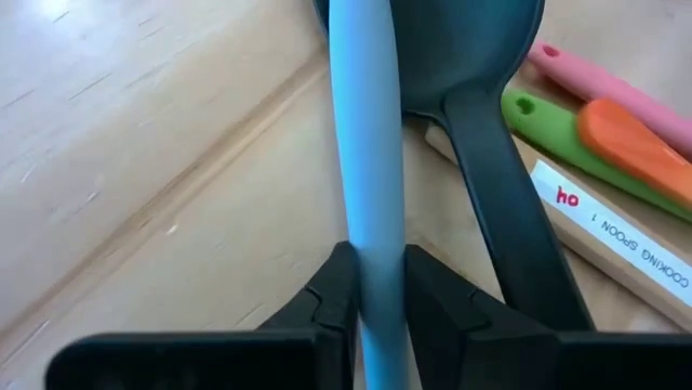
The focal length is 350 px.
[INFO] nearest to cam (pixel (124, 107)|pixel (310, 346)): Pixel (310, 346).
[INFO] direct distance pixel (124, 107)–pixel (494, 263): 4.5 in.
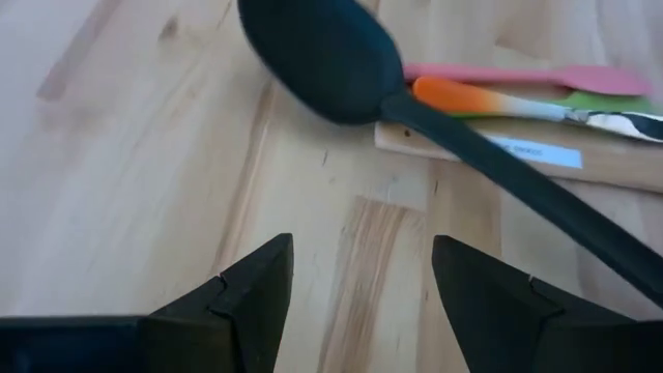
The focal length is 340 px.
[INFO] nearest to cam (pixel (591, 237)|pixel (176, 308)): Pixel (176, 308).
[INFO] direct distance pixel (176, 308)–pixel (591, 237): 7.3 in.
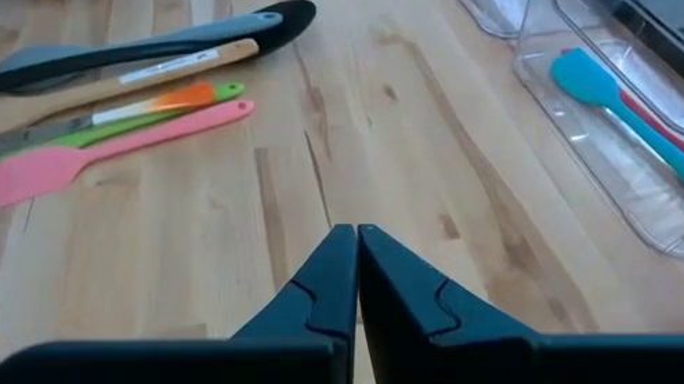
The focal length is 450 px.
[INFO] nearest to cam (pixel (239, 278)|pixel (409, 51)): Pixel (239, 278).
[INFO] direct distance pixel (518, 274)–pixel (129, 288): 9.8 in.
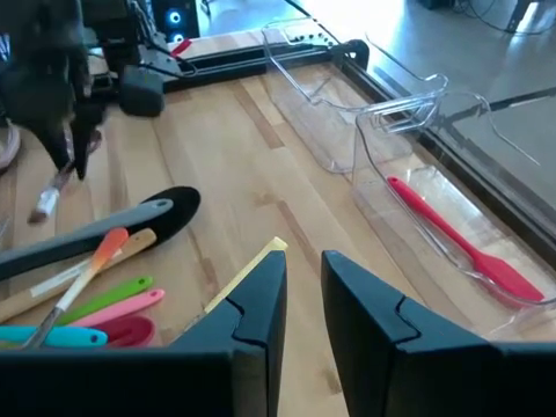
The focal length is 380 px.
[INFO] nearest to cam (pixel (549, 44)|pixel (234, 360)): Pixel (234, 360).
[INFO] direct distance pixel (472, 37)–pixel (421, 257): 125.5 in.
